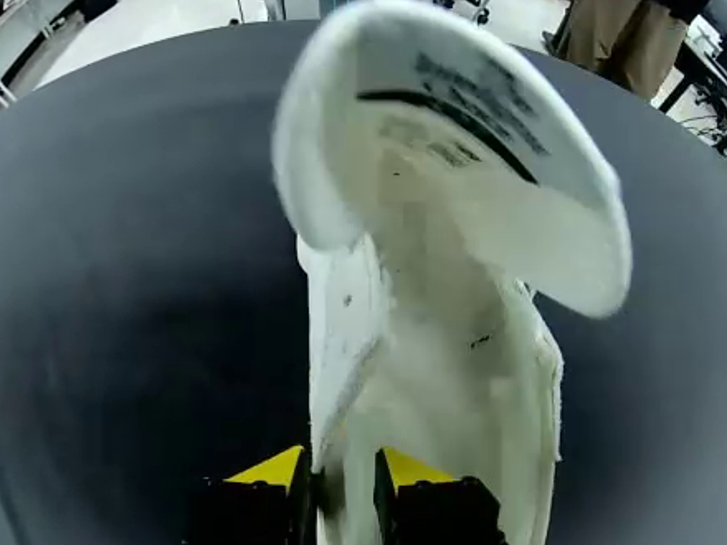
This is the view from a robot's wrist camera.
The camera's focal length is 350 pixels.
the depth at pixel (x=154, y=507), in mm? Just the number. 140
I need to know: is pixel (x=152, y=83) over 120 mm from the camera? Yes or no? yes
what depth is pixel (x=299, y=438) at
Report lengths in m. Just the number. 0.164
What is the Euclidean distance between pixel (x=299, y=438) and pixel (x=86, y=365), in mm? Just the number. 148
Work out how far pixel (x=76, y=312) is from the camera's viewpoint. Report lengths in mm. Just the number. 177
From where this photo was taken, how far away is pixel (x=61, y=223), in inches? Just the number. 7.9
